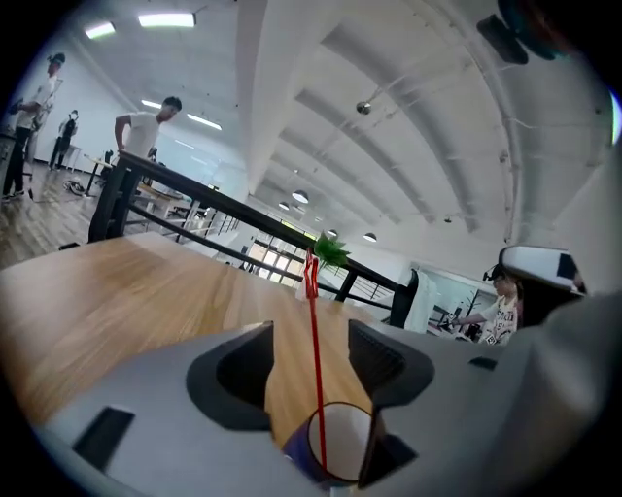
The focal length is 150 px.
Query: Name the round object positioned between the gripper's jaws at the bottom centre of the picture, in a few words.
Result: a cup
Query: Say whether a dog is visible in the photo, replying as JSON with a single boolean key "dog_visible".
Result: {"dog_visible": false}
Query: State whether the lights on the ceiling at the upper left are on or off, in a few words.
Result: they are on
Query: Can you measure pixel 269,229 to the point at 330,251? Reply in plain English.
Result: About 1.2 ft, straight-line.
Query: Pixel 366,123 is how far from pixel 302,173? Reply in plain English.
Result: 11.4 ft
